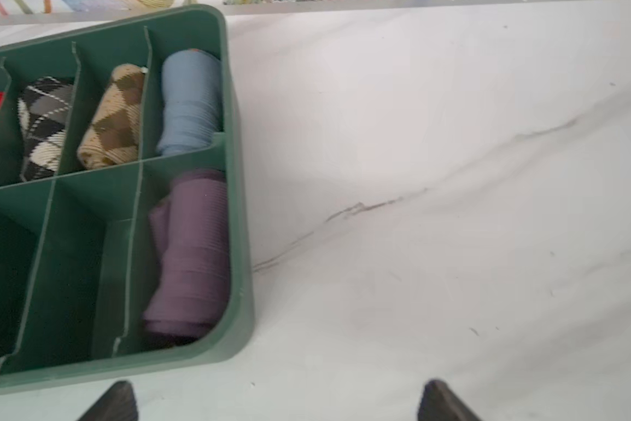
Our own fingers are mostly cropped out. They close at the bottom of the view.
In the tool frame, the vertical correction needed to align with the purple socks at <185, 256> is 0.033 metres down.
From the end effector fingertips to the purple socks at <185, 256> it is 0.119 metres.
